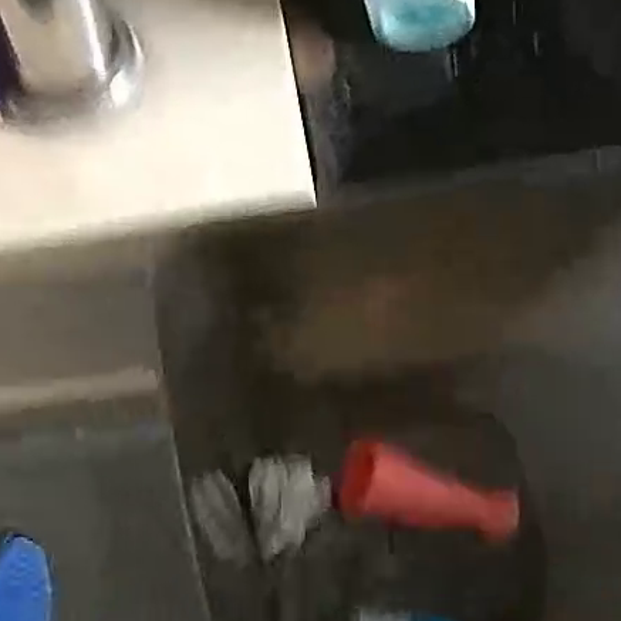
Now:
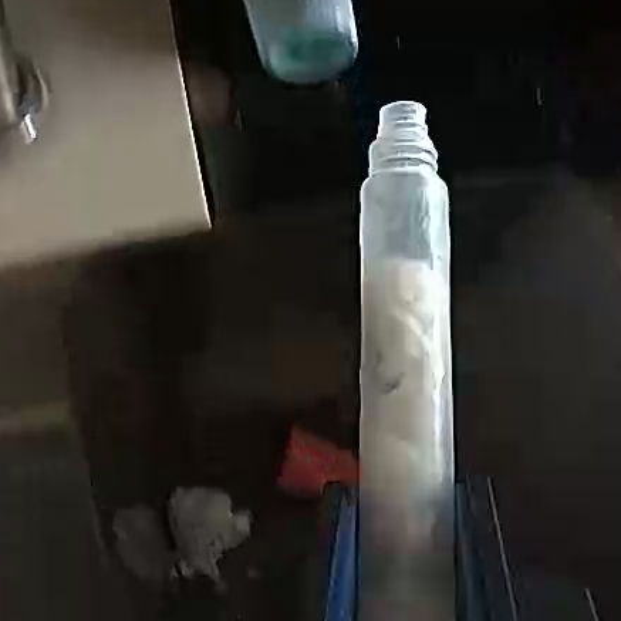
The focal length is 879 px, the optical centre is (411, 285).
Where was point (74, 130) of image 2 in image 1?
[170, 94]
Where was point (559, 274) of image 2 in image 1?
out of view
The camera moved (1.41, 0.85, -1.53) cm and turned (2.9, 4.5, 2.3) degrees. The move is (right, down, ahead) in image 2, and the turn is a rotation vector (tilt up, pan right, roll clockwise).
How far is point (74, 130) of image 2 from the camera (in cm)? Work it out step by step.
Match in image 1: (170, 94)
Lens distortion: too large to triangulate
Estimated depth ≈ 29.1 cm
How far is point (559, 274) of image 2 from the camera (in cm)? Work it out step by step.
Match in image 1: out of view, so can't triangulate
Estimated depth ≈ 29.7 cm
